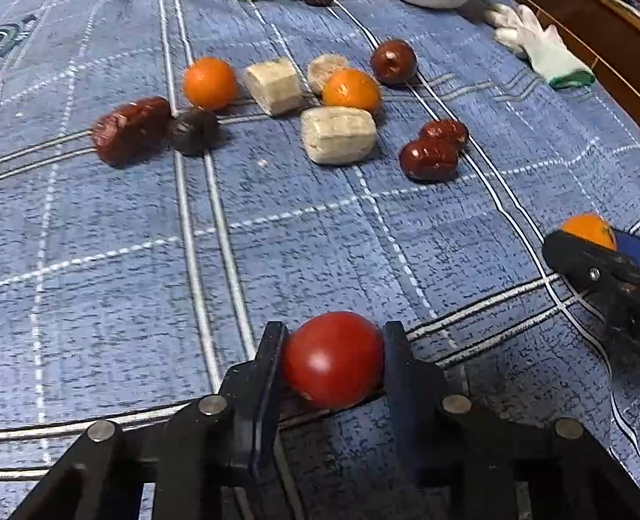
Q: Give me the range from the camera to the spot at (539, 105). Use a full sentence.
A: In this image, the depth of the spot at (539, 105) is roughly 24.5 cm.
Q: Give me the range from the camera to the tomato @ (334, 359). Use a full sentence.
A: In this image, the depth of the tomato @ (334, 359) is roughly 10.5 cm.
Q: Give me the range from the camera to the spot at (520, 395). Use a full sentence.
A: In this image, the depth of the spot at (520, 395) is roughly 13.0 cm.
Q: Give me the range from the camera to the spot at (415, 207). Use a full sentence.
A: In this image, the depth of the spot at (415, 207) is roughly 17.7 cm.
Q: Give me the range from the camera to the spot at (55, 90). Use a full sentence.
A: In this image, the depth of the spot at (55, 90) is roughly 19.3 cm.
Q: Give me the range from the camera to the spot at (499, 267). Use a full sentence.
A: In this image, the depth of the spot at (499, 267) is roughly 16.3 cm.
